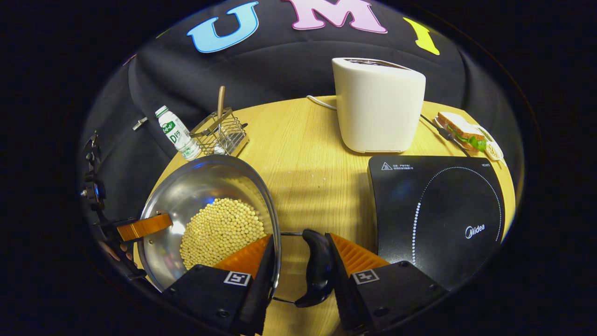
What distance separates the surface at x=323, y=69 from the camera? Report lengths in millimetres. Digits only.
455
What distance separates the surface at x=368, y=136 from the camera? Report lengths in millimetres. Digits only.
204
What distance separates the surface at x=305, y=161 from the camera? Report lengths in millimetres. Digits only.
258
What distance separates the surface at x=303, y=261 from the camera? Report lengths in millimetres. Digits only.
146
What distance separates the surface at x=401, y=153 from the camera? Report lengths in millimetres. Digits only.
222
What distance separates the surface at x=256, y=208 from the camera? Report lengths in millimetres. Digits only.
189
Tell me the distance between the surface at x=397, y=160 and the surface at x=368, y=136. Report lengths in millimetres. Digits only.
67
